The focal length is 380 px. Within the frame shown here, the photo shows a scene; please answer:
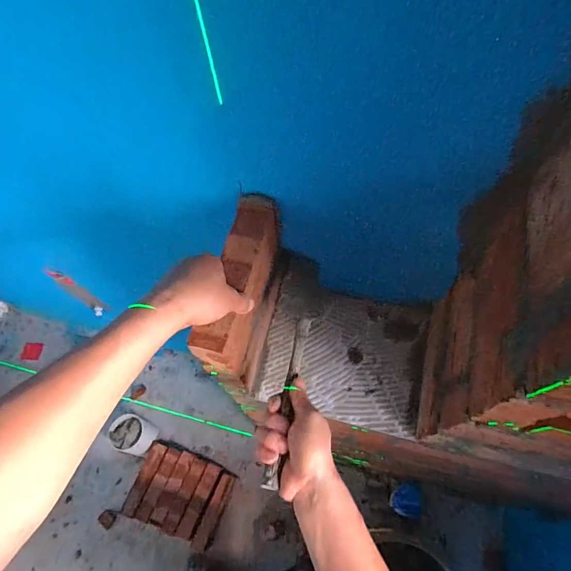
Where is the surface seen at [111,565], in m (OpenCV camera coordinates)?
(-0.568, 0.911, 1.245)

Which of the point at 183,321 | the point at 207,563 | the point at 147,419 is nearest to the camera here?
the point at 183,321

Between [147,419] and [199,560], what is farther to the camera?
[147,419]

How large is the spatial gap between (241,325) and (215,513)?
1010mm

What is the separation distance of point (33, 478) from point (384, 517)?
1.269 metres

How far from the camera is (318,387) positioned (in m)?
0.629

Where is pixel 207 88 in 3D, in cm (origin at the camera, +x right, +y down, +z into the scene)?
(-22.1, -55.8, 108.3)

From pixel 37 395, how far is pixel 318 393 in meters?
0.429

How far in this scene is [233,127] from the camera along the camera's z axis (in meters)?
1.110

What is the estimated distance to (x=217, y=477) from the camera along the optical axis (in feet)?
4.088

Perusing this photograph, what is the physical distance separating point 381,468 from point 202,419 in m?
0.655

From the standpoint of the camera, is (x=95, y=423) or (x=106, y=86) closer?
(x=95, y=423)

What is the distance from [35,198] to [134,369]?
148.9cm

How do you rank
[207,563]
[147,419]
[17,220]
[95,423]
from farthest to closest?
[17,220] > [147,419] > [207,563] > [95,423]

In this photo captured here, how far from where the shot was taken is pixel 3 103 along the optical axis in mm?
1243

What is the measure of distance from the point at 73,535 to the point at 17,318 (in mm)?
911

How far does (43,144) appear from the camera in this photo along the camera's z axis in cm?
135.5

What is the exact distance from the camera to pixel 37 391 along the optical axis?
11.13 inches

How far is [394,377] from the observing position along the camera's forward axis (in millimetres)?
635

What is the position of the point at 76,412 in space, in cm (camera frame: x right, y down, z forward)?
(-15.8, 9.6, 29.0)

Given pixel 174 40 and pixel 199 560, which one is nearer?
pixel 174 40

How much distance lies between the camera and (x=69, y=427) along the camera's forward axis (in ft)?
0.940

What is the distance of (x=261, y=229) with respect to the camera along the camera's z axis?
19.72 inches
